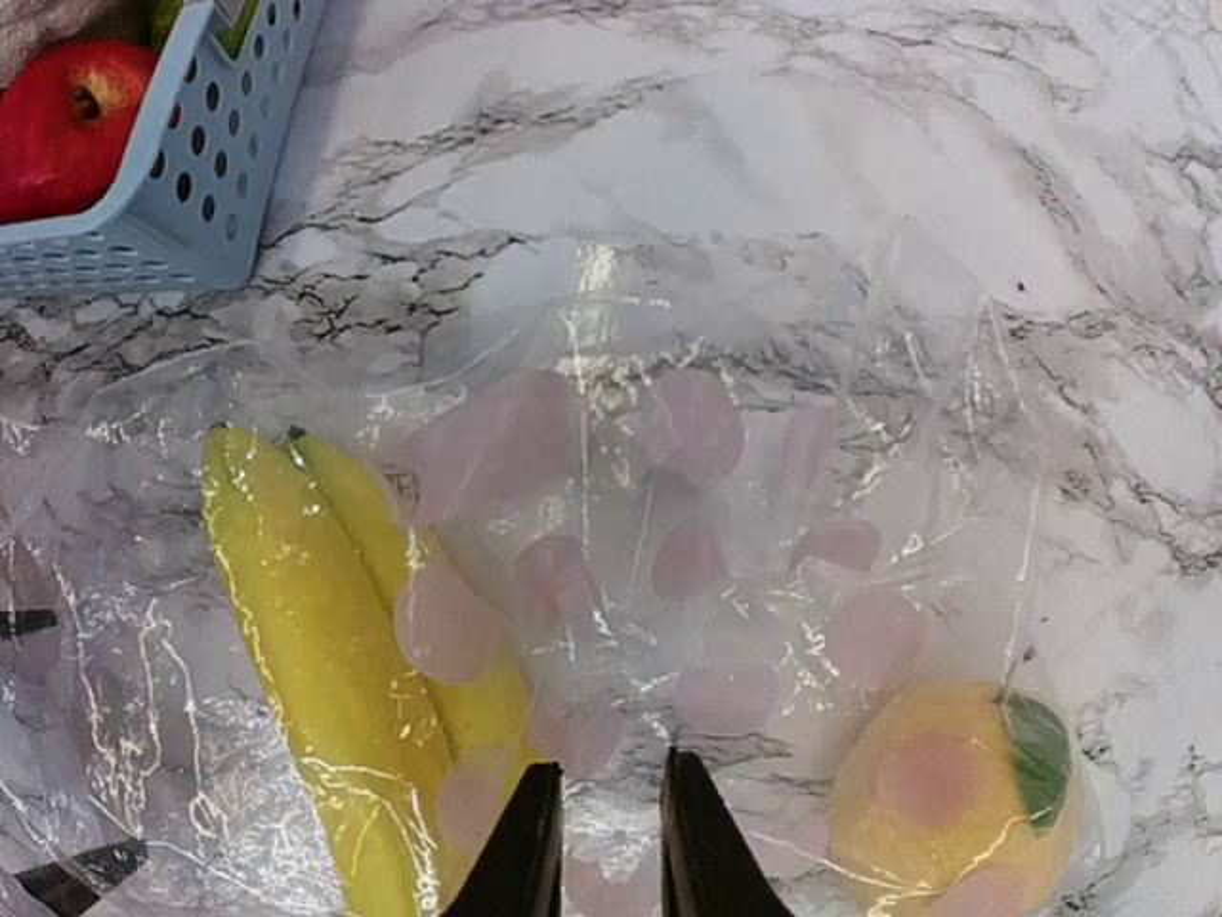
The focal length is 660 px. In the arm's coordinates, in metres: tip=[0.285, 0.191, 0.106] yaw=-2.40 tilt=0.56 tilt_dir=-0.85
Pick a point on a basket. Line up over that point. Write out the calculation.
Basket: pixel (176, 224)
Going straight down, the gripper lands at: (600, 659)
Offset right in the picture ≈ -0.113 m
Offset up in the picture ≈ 0.117 m
Picture right, in the arm's axes = (cos(yaw), sin(yaw)) = (cos(-2.40), sin(-2.40)) = (-0.737, -0.675)
Picture up, in the arm's axes = (-sin(yaw), cos(yaw)) = (0.675, -0.737)
Move = offset right · picture right + offset up · picture up = -0.113 · (-0.737, -0.675) + 0.117 · (0.675, -0.737) = (0.162, -0.010) m
New position = tip + move = (0.285, 0.191) + (0.162, -0.010) = (0.447, 0.181) m
Length of the move = √(0.162² + (-0.010)²) = 0.162 m
Already lined up (within 0.02 m)? 0.162 ≥ 0.02, so no
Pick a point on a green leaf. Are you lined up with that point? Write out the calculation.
Green leaf: pixel (1037, 730)
Going straight down, the gripper lands at: (600, 659)
Offset right in the picture ≈ 0.107 m
Offset up in the picture ≈ -0.015 m
Picture right, in the arm's axes = (cos(yaw), sin(yaw)) = (cos(-2.40), sin(-2.40)) = (-0.737, -0.675)
Picture up, in the arm's axes = (-sin(yaw), cos(yaw)) = (0.675, -0.737)
Move = offset right · picture right + offset up · picture up = 0.107 · (-0.737, -0.675) + (-0.015) · (0.675, -0.737) = (-0.089, -0.061) m
New position = tip + move = (0.285, 0.191) + (-0.089, -0.061) = (0.196, 0.130) m
Length of the move = √((-0.089)² + (-0.061)²) = 0.108 m
Lined up (within 0.02 m)? 0.108 ≥ 0.02, so no
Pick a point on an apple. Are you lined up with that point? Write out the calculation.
Apple: pixel (69, 109)
Going straight down, the gripper lands at: (600, 659)
Offset right in the picture ≈ -0.158 m
Offset up in the picture ≈ 0.159 m
Picture right, in the arm's axes = (cos(yaw), sin(yaw)) = (cos(-2.40), sin(-2.40)) = (-0.737, -0.675)
Picture up, in the arm's axes = (-sin(yaw), cos(yaw)) = (0.675, -0.737)
Move = offset right · picture right + offset up · picture up = -0.158 · (-0.737, -0.675) + 0.159 · (0.675, -0.737) = (0.224, -0.011) m
New position = tip + move = (0.285, 0.191) + (0.224, -0.011) = (0.509, 0.180) m
Length of the move = √(0.224² + (-0.011)²) = 0.224 m
Lined up (within 0.02 m)? 0.224 ≥ 0.02, so no
